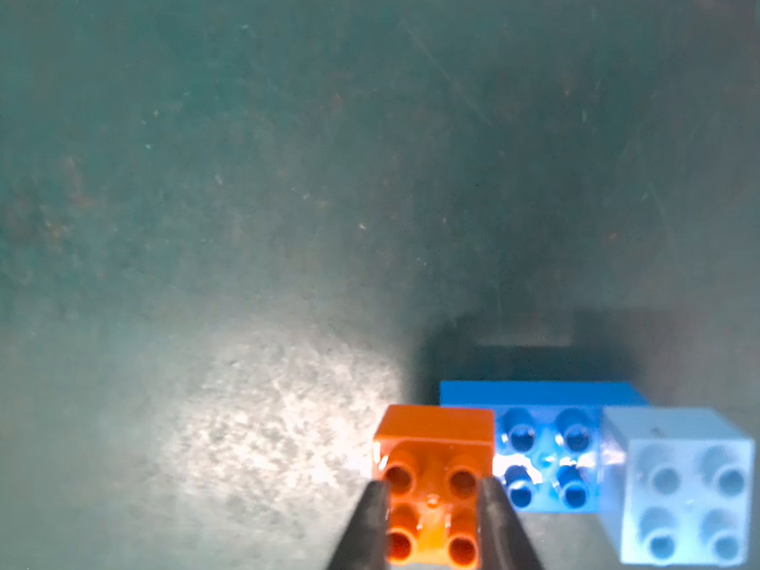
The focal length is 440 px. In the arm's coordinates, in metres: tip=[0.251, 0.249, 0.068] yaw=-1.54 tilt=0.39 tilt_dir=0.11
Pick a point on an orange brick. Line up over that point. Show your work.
Orange brick: pixel (433, 437)
Where the gripper would land: (420, 475)
Gap right in the image ~ 0.003 m
Gap up in the image ~ 0.008 m
Image right, in the arm's axes = (cos(yaw), sin(yaw)) = (cos(-1.54), sin(-1.54)) = (0.031, -1.000)
Image up, in the arm's axes = (-sin(yaw), cos(yaw)) = (1.000, 0.031)
Move = gap right * image right + gap up * image up = 0.003 * (0.031, -1.000) + 0.008 * (1.000, 0.031) = (0.008, -0.003) m
Target = tip + move = (0.251, 0.249) + (0.008, -0.003) = (0.259, 0.246) m
Distance to move = sqrt(0.008**2 + (-0.003)**2) = 0.009 m
Already lined up (within 0.02 m)? 0.009 < 0.02, so yes
